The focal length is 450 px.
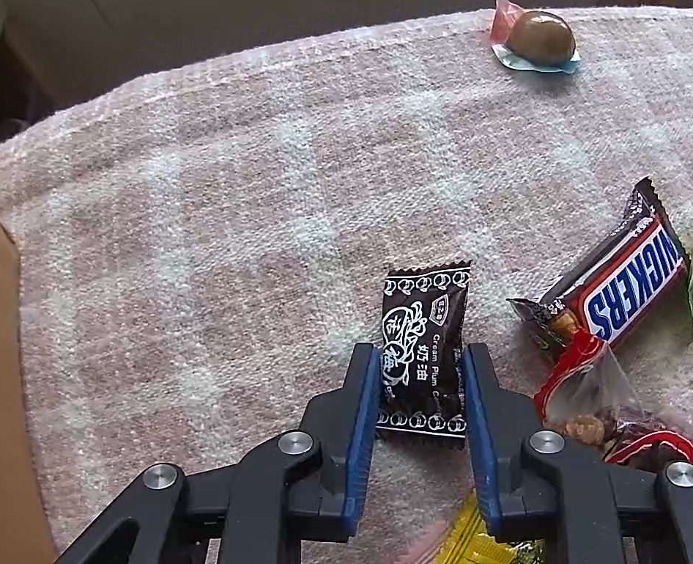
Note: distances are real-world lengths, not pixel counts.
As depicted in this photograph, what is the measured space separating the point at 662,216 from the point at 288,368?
13.3cm

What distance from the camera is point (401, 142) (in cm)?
15.1

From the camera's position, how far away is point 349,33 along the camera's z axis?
0.561 feet

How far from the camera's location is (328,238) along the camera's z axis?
0.464 ft

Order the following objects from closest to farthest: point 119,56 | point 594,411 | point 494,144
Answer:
point 594,411 → point 494,144 → point 119,56

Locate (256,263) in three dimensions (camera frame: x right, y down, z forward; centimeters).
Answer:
(-2.8, -0.5, 14.0)

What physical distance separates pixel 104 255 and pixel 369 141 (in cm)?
10.2

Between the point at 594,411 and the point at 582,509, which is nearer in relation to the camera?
the point at 582,509

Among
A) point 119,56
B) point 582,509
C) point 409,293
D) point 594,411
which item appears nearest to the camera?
point 582,509

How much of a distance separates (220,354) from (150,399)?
0.092 feet

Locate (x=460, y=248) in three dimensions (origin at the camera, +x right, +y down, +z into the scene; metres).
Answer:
(0.036, -0.010, 0.139)

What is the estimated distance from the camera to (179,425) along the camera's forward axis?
126 millimetres

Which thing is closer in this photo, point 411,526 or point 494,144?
point 411,526

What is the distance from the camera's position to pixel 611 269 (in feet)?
0.376

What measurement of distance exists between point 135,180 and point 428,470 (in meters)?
0.137

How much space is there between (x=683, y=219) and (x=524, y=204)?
0.237 ft

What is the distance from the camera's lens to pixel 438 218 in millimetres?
143

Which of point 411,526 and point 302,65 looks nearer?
point 411,526

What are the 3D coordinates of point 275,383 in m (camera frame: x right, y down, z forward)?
(-0.021, 0.030, 0.130)

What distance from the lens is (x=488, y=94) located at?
0.513ft

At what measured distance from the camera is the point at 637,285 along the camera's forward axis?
0.114 metres

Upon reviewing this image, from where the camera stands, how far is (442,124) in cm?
15.3

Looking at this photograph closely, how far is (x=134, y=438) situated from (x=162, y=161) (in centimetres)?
9.5
